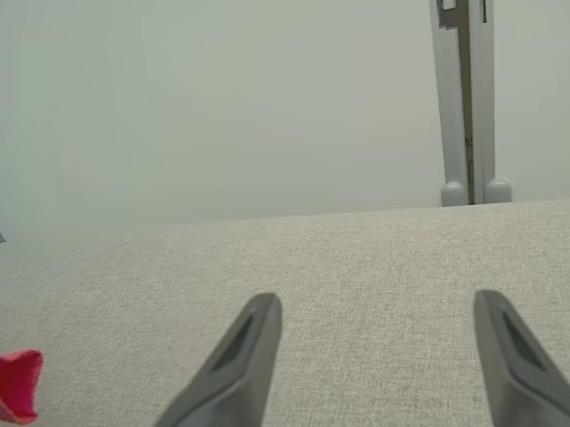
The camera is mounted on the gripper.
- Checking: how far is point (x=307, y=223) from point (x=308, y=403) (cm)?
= 22.2
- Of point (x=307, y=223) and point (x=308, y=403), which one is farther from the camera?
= point (x=307, y=223)
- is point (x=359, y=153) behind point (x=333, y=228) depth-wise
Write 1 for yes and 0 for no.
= 1
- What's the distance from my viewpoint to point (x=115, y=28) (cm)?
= 84.1
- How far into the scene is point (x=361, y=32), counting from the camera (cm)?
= 71.9
